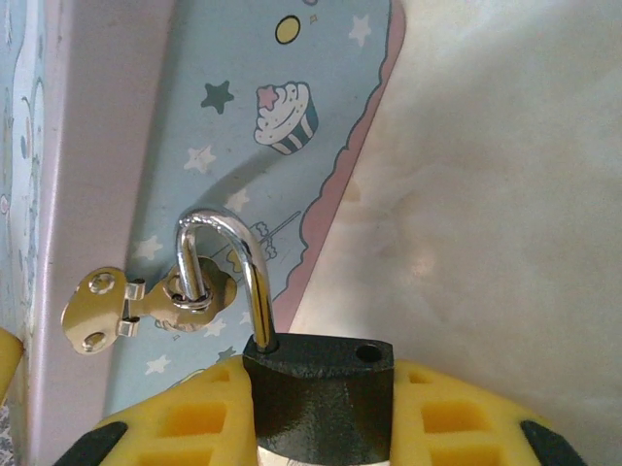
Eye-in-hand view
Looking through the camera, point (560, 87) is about 7 centimeters away.
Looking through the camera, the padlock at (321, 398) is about 7 centimeters away.
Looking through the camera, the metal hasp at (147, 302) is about 9 centimeters away.
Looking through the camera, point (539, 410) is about 8 centimeters away.
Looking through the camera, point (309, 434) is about 8 centimeters away.
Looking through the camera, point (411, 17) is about 10 centimeters away.
